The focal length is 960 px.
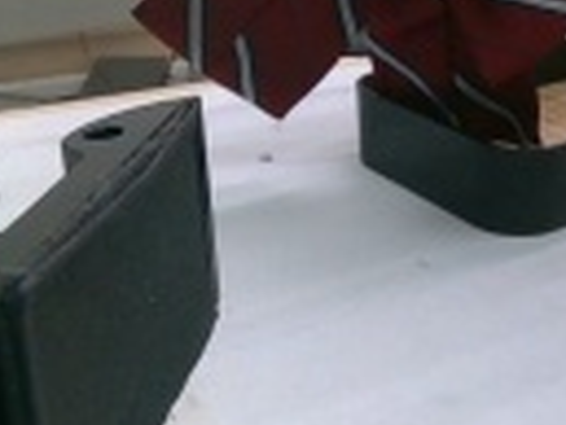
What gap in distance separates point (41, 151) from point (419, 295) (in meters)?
0.175

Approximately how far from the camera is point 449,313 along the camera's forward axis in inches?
10.27

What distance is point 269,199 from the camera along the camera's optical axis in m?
0.337

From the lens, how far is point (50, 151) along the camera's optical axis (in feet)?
1.255

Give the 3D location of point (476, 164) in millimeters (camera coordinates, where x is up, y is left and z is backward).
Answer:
(15, -62, -300)

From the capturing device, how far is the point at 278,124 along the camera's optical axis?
40.5 centimetres

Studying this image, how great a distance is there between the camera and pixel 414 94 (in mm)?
336

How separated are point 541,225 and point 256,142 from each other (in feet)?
0.433

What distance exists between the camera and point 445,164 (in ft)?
1.030

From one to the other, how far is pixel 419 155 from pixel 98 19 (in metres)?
1.819

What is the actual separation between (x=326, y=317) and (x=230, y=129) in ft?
0.512

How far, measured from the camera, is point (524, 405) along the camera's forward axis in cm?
22.3

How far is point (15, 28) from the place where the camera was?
6.386 ft

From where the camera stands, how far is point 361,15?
311mm

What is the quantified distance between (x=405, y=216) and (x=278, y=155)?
0.243ft

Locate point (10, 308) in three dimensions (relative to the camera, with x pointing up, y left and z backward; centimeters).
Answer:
(-0.6, 1.7, -6.8)

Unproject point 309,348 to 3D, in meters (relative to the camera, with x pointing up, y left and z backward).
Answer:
(-0.034, -0.008, -0.251)
